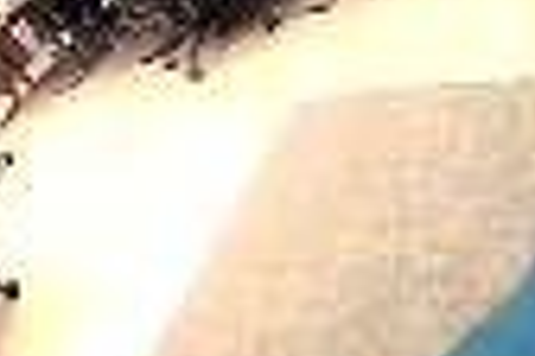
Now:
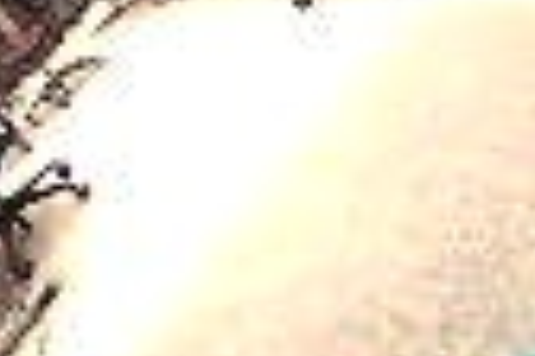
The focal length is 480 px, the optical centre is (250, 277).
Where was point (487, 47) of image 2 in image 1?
[350, 126]
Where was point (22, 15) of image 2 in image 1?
out of view
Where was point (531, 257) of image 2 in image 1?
[403, 305]
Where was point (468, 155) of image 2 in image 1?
[344, 228]
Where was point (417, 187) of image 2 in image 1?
[307, 262]
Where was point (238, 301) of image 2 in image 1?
out of view
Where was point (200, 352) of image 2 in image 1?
out of view
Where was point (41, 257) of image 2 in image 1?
out of view
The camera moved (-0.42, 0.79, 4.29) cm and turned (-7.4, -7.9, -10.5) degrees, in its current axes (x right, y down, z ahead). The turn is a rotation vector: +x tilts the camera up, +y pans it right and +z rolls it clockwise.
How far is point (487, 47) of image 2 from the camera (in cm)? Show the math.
In image 1: (350, 126)
Lens distortion: too large to triangulate
Depth by eye ≈ 23.0 cm
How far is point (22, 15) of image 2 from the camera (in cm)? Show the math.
In image 1: out of view, so can't triangulate
Depth by eye ≈ 406.7 cm
